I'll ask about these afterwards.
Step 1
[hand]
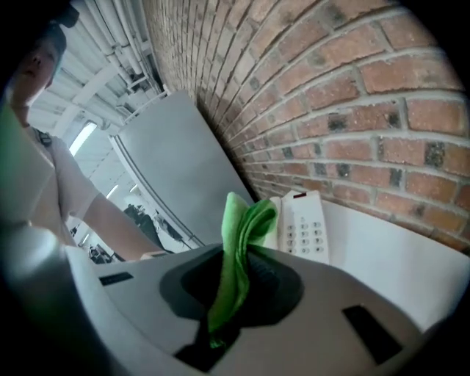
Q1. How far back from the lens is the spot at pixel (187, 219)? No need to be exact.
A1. about 66 centimetres

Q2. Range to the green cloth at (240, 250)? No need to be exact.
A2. about 10 centimetres

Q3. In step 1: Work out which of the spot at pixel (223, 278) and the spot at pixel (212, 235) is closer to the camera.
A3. the spot at pixel (223, 278)

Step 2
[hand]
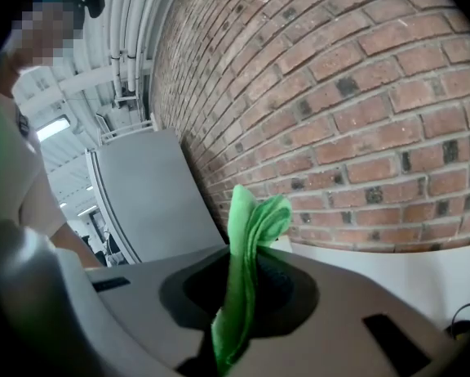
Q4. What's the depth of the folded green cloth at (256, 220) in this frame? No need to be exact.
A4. about 11 centimetres

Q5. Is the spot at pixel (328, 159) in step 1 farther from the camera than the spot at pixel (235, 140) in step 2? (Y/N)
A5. N

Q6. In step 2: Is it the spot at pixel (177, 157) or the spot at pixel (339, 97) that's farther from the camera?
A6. the spot at pixel (177, 157)

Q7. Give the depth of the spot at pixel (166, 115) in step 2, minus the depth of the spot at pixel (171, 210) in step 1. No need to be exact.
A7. 35 centimetres

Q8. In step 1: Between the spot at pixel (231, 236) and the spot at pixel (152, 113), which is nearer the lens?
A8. the spot at pixel (231, 236)

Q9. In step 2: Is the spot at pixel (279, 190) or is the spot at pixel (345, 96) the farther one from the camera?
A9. the spot at pixel (279, 190)

